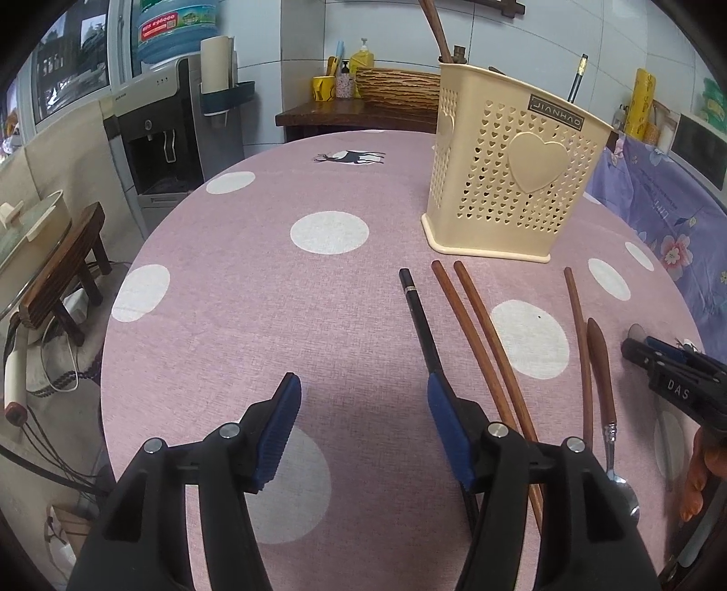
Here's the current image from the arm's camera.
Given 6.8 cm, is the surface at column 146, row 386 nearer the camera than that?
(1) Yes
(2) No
2
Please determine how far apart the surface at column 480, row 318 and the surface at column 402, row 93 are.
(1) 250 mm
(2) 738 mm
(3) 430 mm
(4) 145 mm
2
